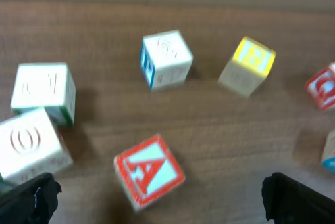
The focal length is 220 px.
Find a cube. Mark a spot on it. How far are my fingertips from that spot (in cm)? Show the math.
Where the fingertips would meet: at (161, 184), depth ≈ 9.5 cm
Cube: at (149, 171), depth ≈ 12.7 cm
Forward = object depth - fingertip depth = 12.7 - 9.5 = 3.2 cm
Right of the fingertips ≈ -0.8 cm
Down from the fingertips ≈ 0.3 cm
Total distance = sqrt(forward^2 + right^2 + down^2) = sqrt(3.2^2 + (-0.8)^2 + 0.3^2) = 3.3 cm
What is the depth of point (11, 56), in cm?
17.5
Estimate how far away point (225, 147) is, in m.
0.165
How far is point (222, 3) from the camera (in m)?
0.241
